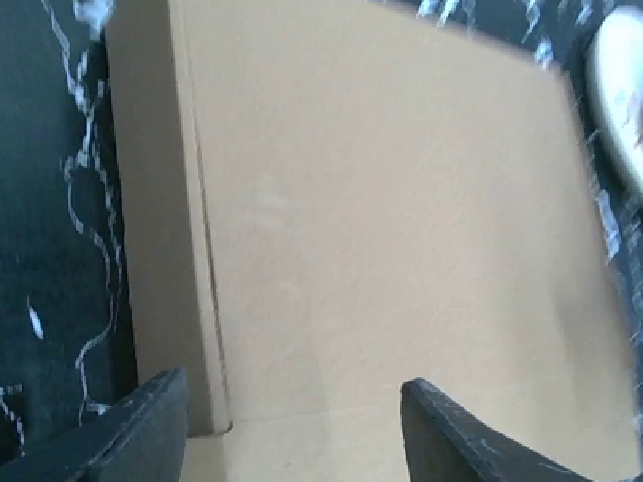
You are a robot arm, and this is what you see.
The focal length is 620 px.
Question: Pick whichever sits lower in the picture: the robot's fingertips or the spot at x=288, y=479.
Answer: The spot at x=288, y=479 is lower in the picture.

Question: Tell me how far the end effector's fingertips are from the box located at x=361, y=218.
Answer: 11 cm, roughly.

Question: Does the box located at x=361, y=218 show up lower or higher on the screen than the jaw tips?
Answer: The box located at x=361, y=218 is higher in the picture.

